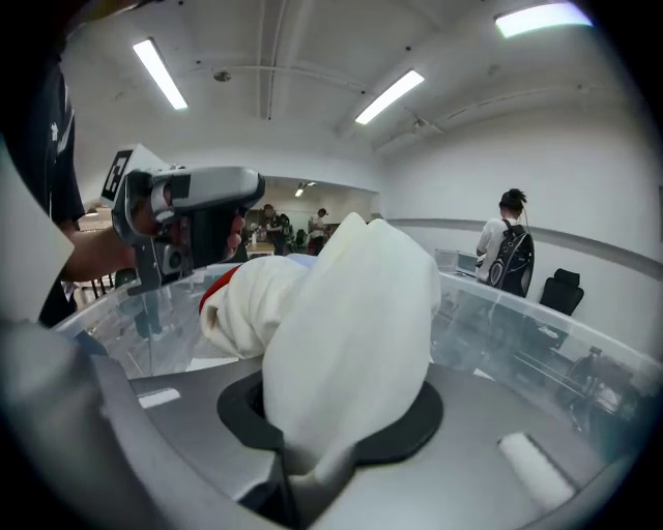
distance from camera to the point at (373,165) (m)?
It's 3.163m away.

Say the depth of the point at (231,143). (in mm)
I'd estimate 2108mm.

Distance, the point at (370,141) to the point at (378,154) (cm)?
Straight line: 37.0cm.

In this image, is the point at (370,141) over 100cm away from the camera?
yes

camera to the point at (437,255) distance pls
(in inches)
Maybe 61.3in.

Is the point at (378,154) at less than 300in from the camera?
yes

